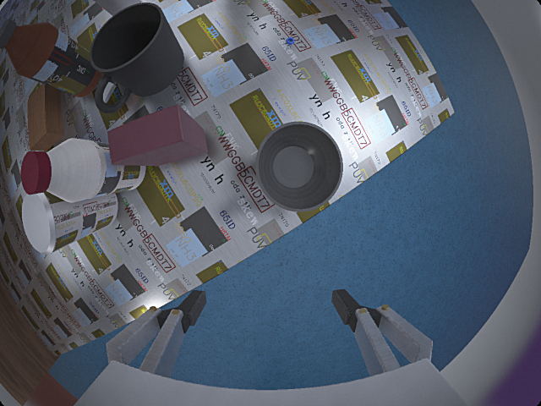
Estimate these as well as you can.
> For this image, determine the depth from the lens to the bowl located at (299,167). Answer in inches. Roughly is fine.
10
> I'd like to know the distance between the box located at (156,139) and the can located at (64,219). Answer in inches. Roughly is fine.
5
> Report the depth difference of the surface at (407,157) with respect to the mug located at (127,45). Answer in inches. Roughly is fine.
38
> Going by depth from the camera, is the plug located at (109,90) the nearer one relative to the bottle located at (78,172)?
No.
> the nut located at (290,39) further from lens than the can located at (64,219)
Yes.
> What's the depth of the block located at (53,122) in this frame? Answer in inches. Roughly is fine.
7
